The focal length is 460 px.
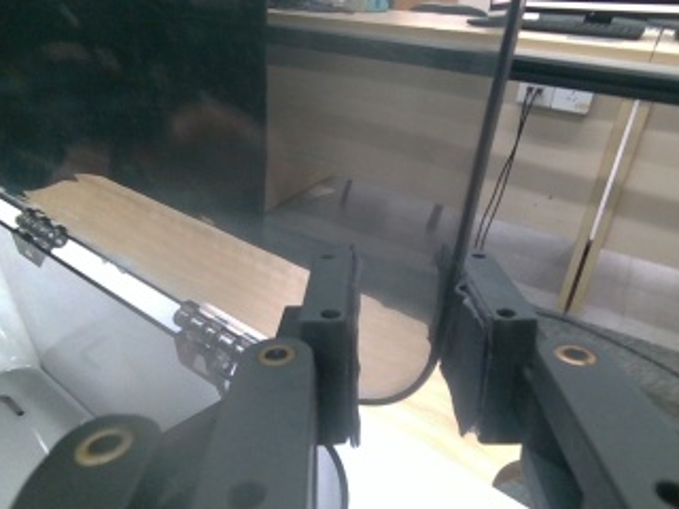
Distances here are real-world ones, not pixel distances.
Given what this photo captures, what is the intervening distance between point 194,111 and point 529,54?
2.718 feet

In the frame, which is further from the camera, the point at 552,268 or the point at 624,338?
the point at 552,268

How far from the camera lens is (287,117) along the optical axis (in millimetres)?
103

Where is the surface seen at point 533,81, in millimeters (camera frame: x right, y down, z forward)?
(339, -302, 786)

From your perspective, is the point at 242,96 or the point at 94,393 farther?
the point at 94,393

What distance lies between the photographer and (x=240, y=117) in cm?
11.5

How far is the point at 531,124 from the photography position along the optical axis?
1129 millimetres

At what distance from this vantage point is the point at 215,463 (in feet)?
0.163

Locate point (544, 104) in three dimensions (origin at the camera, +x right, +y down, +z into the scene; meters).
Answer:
(0.496, -0.362, 1.089)

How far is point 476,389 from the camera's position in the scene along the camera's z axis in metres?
0.078

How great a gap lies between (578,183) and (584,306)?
0.413 metres

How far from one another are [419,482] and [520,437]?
13.7 cm

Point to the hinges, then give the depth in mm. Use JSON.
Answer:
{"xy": [213, 327], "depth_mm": 129}

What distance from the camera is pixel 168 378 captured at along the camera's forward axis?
0.154 meters

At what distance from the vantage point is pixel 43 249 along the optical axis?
7.15 inches

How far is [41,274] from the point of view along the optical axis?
0.192 meters

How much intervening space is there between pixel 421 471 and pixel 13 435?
0.616 ft

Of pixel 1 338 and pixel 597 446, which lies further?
pixel 1 338
